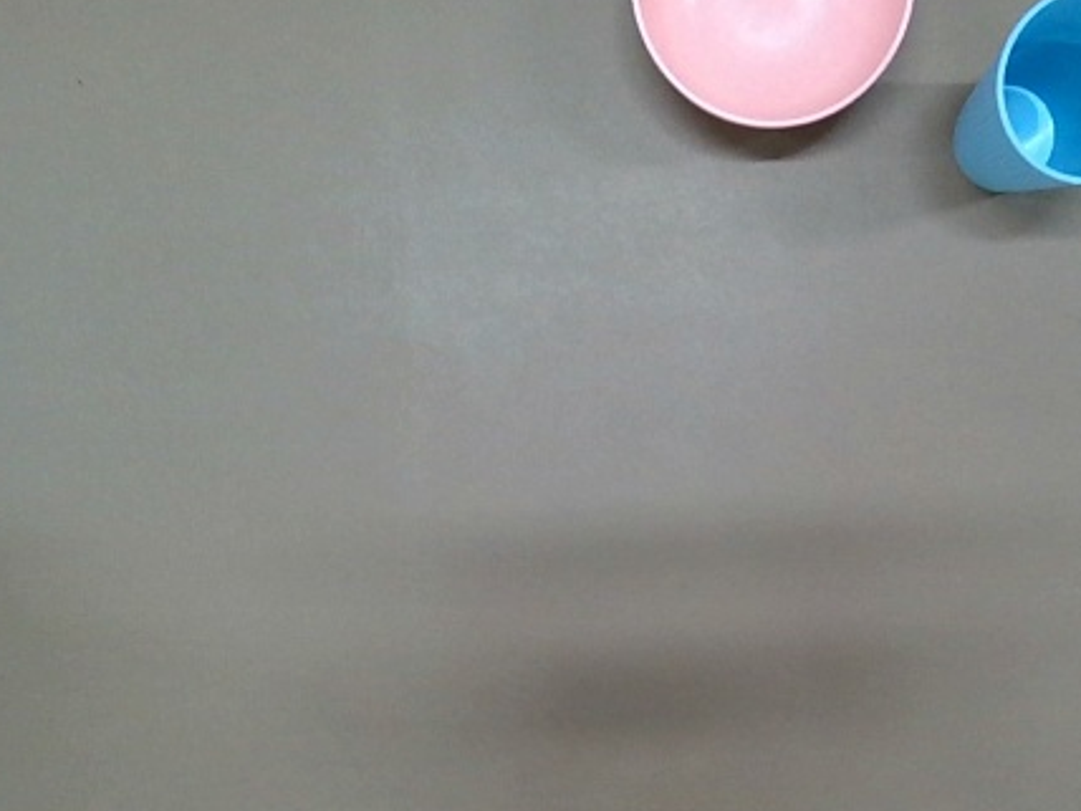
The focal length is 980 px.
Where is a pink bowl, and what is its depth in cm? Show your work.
Pixel: (774, 3)
Edges: (637, 15), (910, 15)
Size in the image = 910 − 637 = 273 px
Actual size ≈ 13.1 cm
Distance from the camera = focal length × actual size ÷ size in the image = 980 × 13.1 ÷ 273 = 47.0 cm
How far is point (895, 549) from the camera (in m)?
0.56
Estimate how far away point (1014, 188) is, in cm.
49.7
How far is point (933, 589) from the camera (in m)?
0.56
